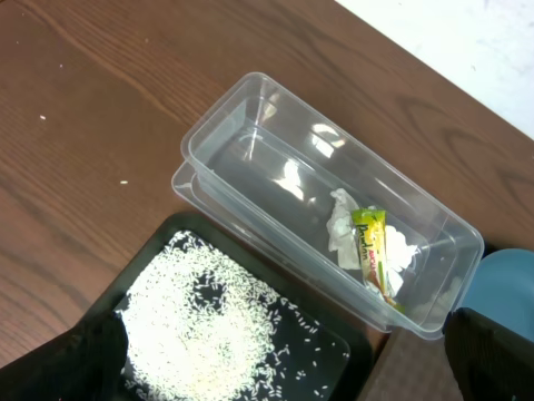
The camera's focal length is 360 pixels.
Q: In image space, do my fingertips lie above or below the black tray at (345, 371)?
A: above
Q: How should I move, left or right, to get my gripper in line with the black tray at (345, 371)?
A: right
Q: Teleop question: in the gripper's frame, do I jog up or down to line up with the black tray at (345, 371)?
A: down
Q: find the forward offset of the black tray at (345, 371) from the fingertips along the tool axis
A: 21.2 centimeters
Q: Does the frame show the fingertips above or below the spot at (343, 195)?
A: below
